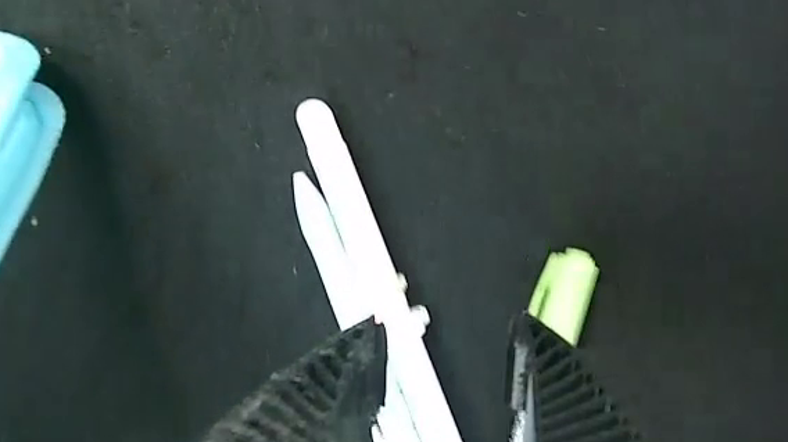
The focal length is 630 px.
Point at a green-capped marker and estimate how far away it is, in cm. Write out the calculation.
Pixel: (563, 291)
Edge pixels: (535, 284), (590, 300)
Apparent size = sqrt((590 - 535)**2 + (300 - 284)**2) = 57 px
True size ~ 1.8 cm
Distance from the camera = focal length * true size / apparent size = 630 * 1.8 / 57 = 19.9 cm
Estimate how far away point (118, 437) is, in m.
0.210
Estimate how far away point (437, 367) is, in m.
0.208
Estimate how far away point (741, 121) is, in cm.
20.4
